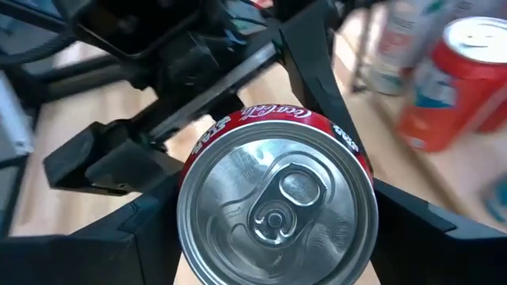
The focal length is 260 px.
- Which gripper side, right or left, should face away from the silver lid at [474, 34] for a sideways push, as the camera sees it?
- left
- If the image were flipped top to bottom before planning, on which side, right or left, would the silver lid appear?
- right
